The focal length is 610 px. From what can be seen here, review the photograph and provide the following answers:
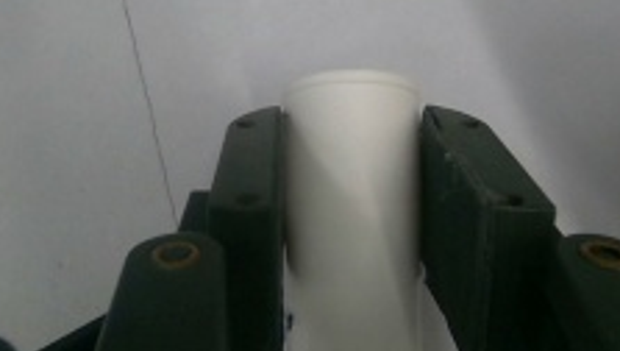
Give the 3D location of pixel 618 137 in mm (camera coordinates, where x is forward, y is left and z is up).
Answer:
(123, -62, 8)

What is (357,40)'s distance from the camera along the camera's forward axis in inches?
5.02

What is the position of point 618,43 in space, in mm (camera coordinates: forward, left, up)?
(128, -66, 28)

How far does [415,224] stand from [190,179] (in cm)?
5.0

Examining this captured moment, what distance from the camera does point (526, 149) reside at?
0.122 m

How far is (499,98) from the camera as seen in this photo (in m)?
0.125

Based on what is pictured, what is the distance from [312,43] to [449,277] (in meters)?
0.064

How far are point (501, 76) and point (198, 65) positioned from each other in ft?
0.209

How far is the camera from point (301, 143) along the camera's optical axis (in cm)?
9.2

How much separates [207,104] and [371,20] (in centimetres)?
3.9

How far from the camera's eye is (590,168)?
121mm

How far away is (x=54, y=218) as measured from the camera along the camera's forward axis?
0.390 ft

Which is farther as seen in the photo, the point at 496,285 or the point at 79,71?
the point at 79,71

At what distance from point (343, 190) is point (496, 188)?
0.073ft

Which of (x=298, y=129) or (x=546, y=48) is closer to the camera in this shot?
(x=298, y=129)

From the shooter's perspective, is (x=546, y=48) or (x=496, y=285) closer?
(x=496, y=285)

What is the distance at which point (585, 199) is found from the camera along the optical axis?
12.0 cm

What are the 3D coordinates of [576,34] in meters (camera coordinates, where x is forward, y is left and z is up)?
(0.128, -0.057, 0.030)

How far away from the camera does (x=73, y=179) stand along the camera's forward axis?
12.1 cm

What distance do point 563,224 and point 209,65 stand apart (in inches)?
3.05

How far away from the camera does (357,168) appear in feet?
0.287
